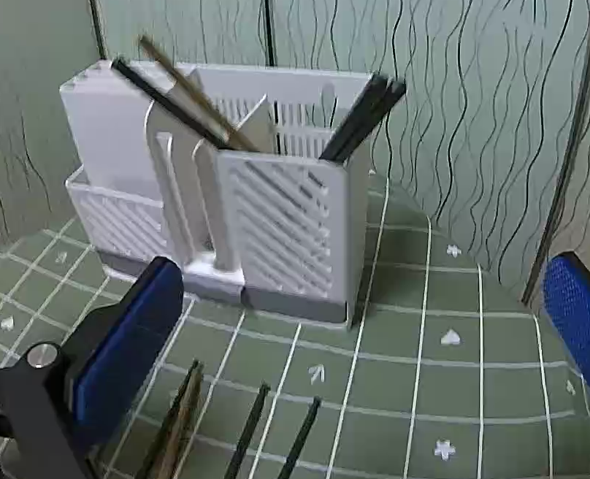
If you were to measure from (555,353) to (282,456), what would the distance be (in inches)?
8.74

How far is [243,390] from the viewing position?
1.072 ft

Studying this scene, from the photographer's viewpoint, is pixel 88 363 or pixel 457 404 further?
pixel 457 404

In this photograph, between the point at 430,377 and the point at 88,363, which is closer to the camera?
the point at 88,363

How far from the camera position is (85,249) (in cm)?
45.1

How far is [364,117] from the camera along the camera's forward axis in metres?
0.198

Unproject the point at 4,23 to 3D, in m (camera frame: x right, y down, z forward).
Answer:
(-0.558, -0.351, 0.634)

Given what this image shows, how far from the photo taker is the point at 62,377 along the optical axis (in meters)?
0.076

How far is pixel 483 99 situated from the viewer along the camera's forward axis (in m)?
0.516

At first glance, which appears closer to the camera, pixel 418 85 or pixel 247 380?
pixel 247 380

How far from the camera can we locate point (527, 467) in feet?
0.812

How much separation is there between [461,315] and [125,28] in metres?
0.789

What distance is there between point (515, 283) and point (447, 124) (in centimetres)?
30.7

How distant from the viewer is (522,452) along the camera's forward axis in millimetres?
257

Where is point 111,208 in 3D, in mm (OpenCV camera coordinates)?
(-148, -19, 342)

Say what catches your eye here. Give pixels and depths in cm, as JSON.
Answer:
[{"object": "white slotted utensil holder", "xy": [249, 198], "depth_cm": 28.7}]

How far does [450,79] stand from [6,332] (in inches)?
23.24

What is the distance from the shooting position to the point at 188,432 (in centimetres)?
30.2
